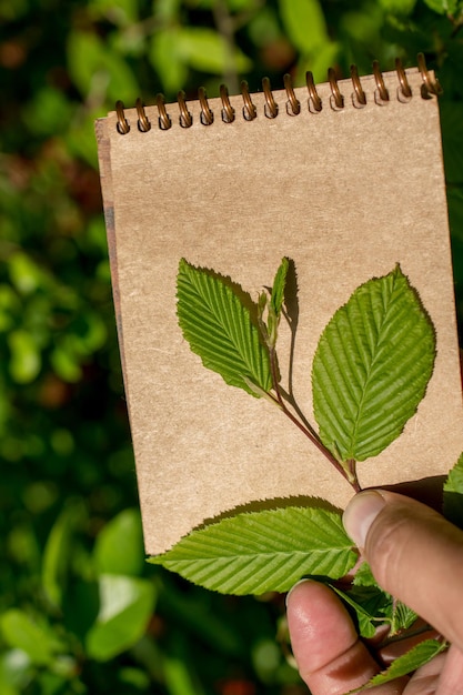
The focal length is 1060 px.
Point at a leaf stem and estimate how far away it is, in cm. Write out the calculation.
Position in the image: (308, 433)
Endpoints: (269, 346), (356, 491)
Apparent span = sqrt((356 - 269)**2 + (491 - 346)**2) = 169 px
Actual span ~ 4.9 cm
Depth = focal length * actual span / apparent span = 1060 * 4.9 / 169 = 30.7 cm
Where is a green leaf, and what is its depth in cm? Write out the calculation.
Position in the image: (262, 551)
Endpoints: (151, 562), (351, 542)
Apparent span = sqrt((351 - 151)**2 + (562 - 542)**2) = 201 px
Actual span ~ 5.8 cm
Depth = focal length * actual span / apparent span = 1060 * 5.8 / 201 = 30.6 cm
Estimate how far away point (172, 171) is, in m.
0.30
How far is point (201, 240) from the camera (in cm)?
30.7
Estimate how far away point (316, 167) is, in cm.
29.9
